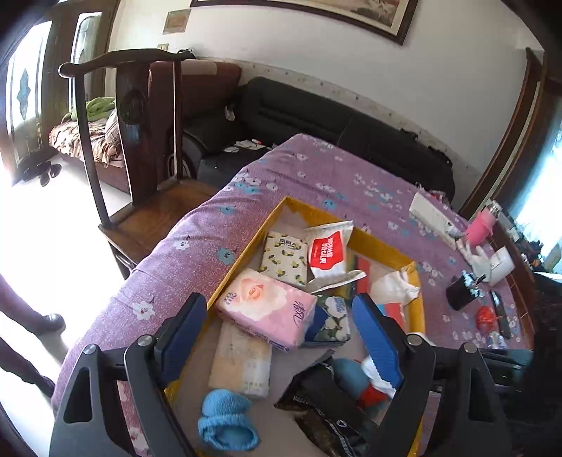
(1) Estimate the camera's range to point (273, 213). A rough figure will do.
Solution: 0.3 m
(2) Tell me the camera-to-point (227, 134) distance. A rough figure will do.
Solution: 1.3 m
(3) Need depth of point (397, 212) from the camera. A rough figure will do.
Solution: 0.5 m
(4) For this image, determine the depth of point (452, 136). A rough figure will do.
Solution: 1.2 m
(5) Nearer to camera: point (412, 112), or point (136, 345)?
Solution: Point (136, 345)
